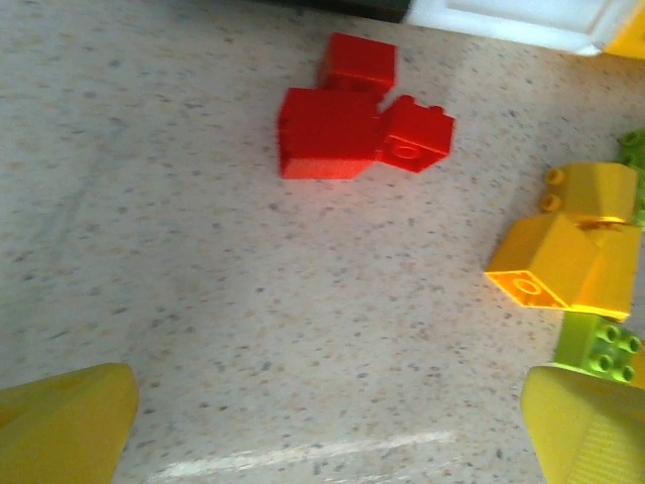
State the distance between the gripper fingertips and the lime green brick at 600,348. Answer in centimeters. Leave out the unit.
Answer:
19
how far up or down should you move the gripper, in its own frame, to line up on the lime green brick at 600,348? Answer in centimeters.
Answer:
down 7
